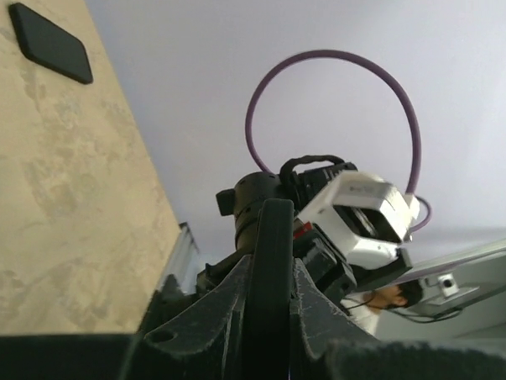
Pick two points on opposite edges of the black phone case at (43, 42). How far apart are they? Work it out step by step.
Real span ≈ 14.5 cm
Opposite edges: (11, 22), (91, 73)
Span in pixels = √((91 - 11)² + (73 - 22)²) = 95 px
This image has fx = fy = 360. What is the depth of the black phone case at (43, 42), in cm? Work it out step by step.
Depth = focal length × real span / span in pixels = 360 × 14.5 / 95 = 54.9 cm
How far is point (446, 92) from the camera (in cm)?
84.7
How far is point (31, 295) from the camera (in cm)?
38.0
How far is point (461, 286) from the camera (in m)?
1.016
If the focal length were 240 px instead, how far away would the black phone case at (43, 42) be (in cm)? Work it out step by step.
Depth = focal length × real span / span in pixels = 240 × 14.5 / 95 = 36.6 cm
